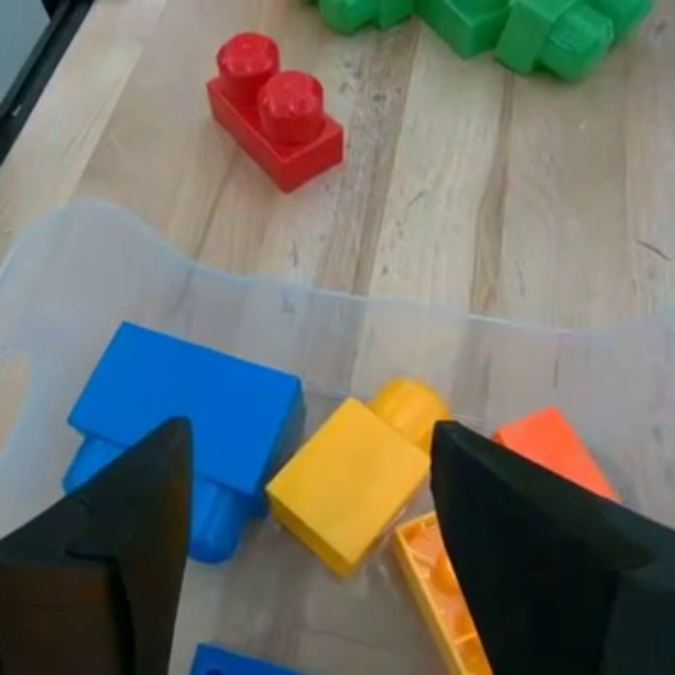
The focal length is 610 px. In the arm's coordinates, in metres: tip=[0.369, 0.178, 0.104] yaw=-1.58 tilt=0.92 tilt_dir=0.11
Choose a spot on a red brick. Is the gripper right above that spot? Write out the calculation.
Red brick: at (276, 109)
Going straight down, the gripper lands at: (334, 531)
Gap right in the image ≈ -0.012 m
Gap up in the image ≈ 0.161 m
Image right, in the arm's axes = (cos(yaw), sin(yaw)) = (cos(-1.58), sin(-1.58)) = (-0.009, -1.000)
Image up, in the arm's axes = (-sin(yaw), cos(yaw)) = (1.000, -0.009)
Move = gap right * image right + gap up * image up = -0.012 * (-0.009, -1.000) + 0.161 * (1.000, -0.009) = (0.161, 0.011) m
New position = tip + move = (0.369, 0.178) + (0.161, 0.011) = (0.530, 0.189) m
Length of the move = sqrt(0.161^2 + 0.011^2) = 0.161 m
Lined up (within 0.02 m)? 0.161 >= 0.02, so no
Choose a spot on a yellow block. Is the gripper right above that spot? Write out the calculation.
Yellow block: at (360, 477)
Going straight down, the gripper lands at: (334, 531)
Gap right in the image ≈ 0.008 m
Gap up in the image ≈ 0.015 m
Image right, in the arm's axes = (cos(yaw), sin(yaw)) = (cos(-1.58), sin(-1.58)) = (-0.009, -1.000)
Image up, in the arm's axes = (-sin(yaw), cos(yaw)) = (1.000, -0.009)
Move = gap right * image right + gap up * image up = 0.008 * (-0.009, -1.000) + 0.015 * (1.000, -0.009) = (0.015, -0.008) m
New position = tip + move = (0.369, 0.178) + (0.015, -0.008) = (0.384, 0.170) m
Length of the move = sqrt(0.015^2 + (-0.008)^2) = 0.017 m
Lined up (within 0.02 m)? 0.017 < 0.02, so yes
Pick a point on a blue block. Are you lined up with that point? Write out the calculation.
Blue block: at (186, 385)
Going straight down, the gripper lands at: (334, 531)
Gap right in the image ≈ -0.042 m
Gap up in the image ≈ 0.045 m
Image right, in the arm's axes = (cos(yaw), sin(yaw)) = (cos(-1.58), sin(-1.58)) = (-0.009, -1.000)
Image up, in the arm's axes = (-sin(yaw), cos(yaw)) = (1.000, -0.009)
Move = gap right * image right + gap up * image up = -0.042 * (-0.009, -1.000) + 0.045 * (1.000, -0.009) = (0.045, 0.042) m
New position = tip + move = (0.369, 0.178) + (0.045, 0.042) = (0.414, 0.220) m
Length of the move = sqrt(0.045^2 + 0.042^2) = 0.062 m
Lined up (within 0.02 m)? 0.062 >= 0.02, so no
